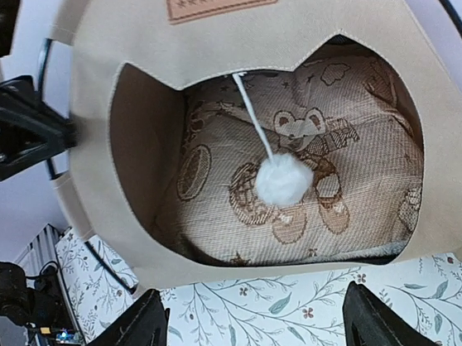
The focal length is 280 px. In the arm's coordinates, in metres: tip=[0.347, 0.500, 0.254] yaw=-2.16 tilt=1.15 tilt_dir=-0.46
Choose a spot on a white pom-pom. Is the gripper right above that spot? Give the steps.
White pom-pom: pixel (284, 179)
Where the gripper would land: (318, 335)
Offset right in the picture ≈ 0.001 m
Offset up in the picture ≈ 0.114 m
Picture right, in the arm's axes = (cos(yaw), sin(yaw)) = (cos(-2.16), sin(-2.16)) = (-0.556, -0.831)
Picture up, in the arm's axes = (-sin(yaw), cos(yaw)) = (0.831, -0.556)
Move = offset right × picture right + offset up × picture up = 0.001 × (-0.556, -0.831) + 0.114 × (0.831, -0.556) = (0.094, -0.064) m
Target = tip + move = (0.347, 0.500) + (0.094, -0.064) = (0.441, 0.436) m
Distance to move = √(0.094² + (-0.064)²) = 0.114 m
Lined up (within 0.02 m)? 0.114 ≥ 0.02, so no
